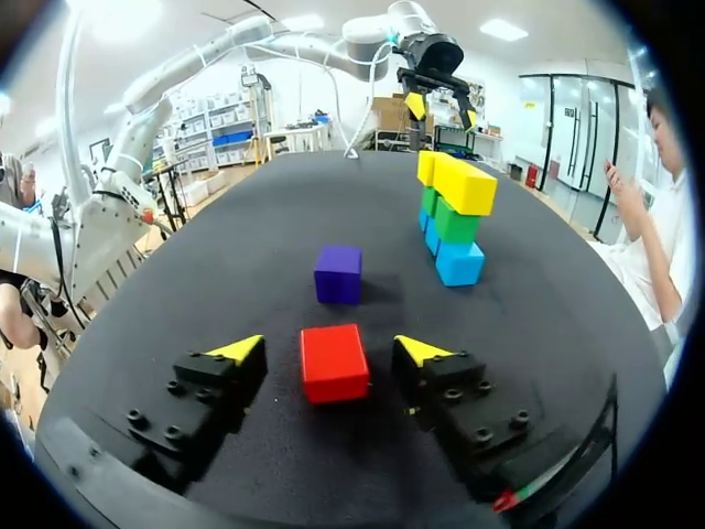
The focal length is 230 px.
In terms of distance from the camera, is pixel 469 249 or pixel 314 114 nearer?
pixel 469 249

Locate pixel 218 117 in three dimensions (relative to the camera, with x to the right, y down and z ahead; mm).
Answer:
(-2391, -2799, 3626)

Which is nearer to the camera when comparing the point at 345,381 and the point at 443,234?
the point at 345,381

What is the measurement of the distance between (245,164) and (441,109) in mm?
3969

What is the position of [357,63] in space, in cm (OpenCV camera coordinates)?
(4.5, -44.5, 39.9)

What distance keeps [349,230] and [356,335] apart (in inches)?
6.29

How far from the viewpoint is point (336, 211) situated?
298mm

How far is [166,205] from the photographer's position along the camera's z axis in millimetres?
1224

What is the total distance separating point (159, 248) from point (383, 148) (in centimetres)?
373.6

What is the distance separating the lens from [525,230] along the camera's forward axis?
0.818ft

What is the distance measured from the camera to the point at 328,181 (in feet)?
1.33

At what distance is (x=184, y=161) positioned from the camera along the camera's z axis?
3.531 feet

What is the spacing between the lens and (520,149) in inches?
133.18

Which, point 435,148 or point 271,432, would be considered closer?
point 271,432

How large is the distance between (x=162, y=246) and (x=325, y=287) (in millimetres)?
245

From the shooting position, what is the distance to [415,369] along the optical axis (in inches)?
3.00

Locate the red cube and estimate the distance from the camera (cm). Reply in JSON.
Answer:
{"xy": [333, 365], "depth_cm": 9.5}

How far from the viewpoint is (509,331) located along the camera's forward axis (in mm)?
130
